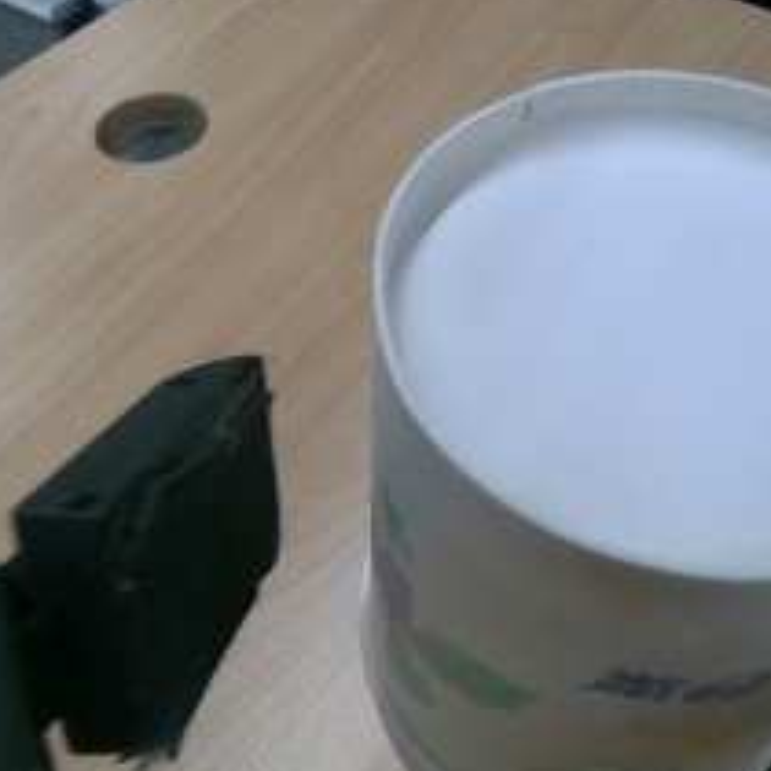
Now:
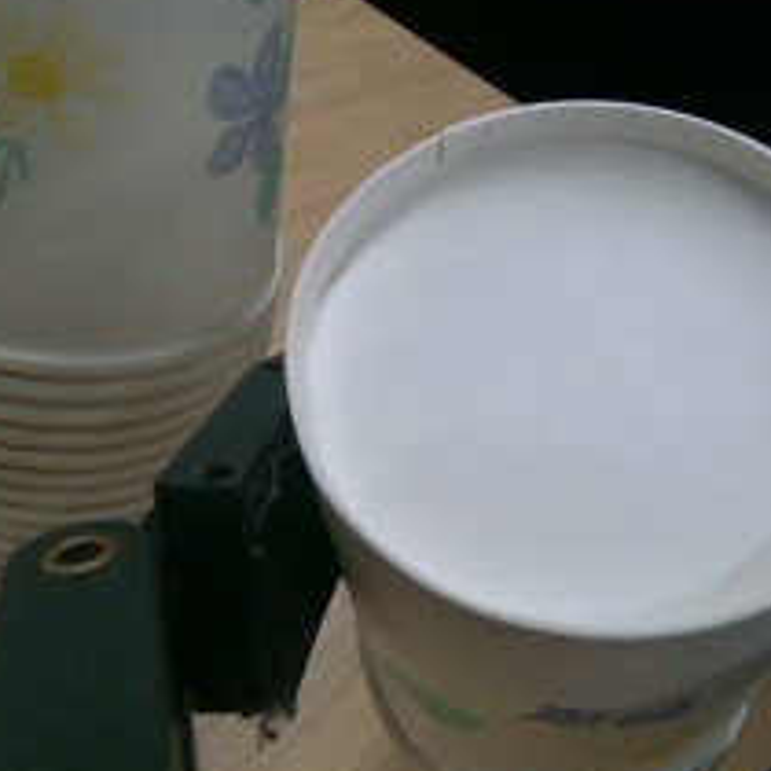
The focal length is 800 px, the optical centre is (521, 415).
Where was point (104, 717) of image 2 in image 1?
on the gripper
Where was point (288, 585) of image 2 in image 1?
on the gripper
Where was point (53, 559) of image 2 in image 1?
on the gripper
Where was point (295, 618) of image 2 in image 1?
on the gripper
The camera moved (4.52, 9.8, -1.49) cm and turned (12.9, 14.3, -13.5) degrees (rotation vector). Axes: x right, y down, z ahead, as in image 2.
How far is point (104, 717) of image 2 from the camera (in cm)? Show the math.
In image 1: it moves with the camera, so can't triangulate
Depth ≈ 5.5 cm
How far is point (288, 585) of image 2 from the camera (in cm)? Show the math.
In image 1: it moves with the camera, so can't triangulate
Depth ≈ 8.2 cm
